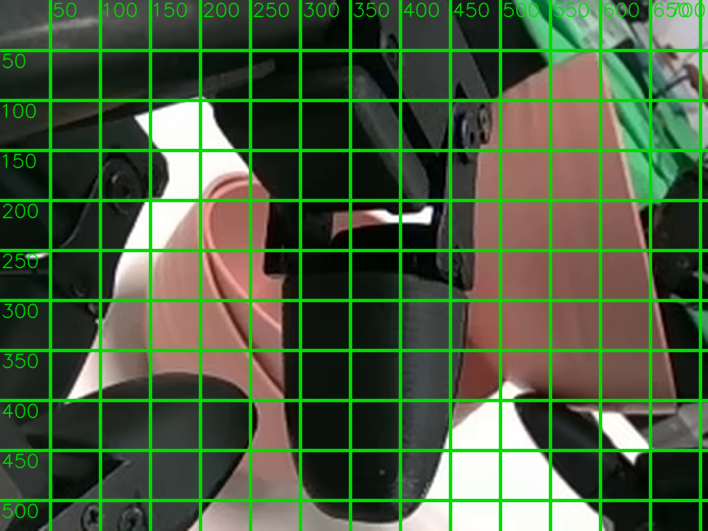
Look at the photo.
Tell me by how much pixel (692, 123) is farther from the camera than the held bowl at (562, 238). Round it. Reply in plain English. By about 149cm.
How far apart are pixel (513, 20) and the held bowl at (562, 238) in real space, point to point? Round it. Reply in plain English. About 74cm apart.
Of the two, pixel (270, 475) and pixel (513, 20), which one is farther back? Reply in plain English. Looks like pixel (513, 20).
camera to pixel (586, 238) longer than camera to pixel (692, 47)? no
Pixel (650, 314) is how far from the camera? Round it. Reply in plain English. It's roughly 25cm from the lens.
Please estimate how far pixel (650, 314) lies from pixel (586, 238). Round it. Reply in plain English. It's about 3cm.
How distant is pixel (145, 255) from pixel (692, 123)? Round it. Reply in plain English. Around 157cm, point to point.
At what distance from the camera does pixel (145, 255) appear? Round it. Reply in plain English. Maybe 37cm.
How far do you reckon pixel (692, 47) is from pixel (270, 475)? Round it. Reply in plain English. Roughly 215cm.
